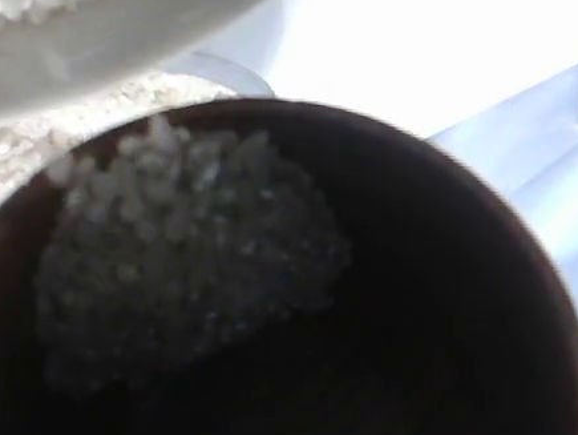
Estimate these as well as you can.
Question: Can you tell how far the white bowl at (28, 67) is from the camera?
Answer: The camera is 114 mm from the white bowl at (28, 67).

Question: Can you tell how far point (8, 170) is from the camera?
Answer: The camera is 161 mm from point (8, 170).

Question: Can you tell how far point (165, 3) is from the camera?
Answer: The camera is 117 mm from point (165, 3).

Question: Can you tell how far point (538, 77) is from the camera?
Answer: The camera is 529 mm from point (538, 77).

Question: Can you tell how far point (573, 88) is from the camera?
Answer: The camera is 740 mm from point (573, 88).

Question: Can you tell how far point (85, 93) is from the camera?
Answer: The camera is 118 mm from point (85, 93).

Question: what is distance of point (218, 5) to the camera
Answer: It's about 118 mm away.

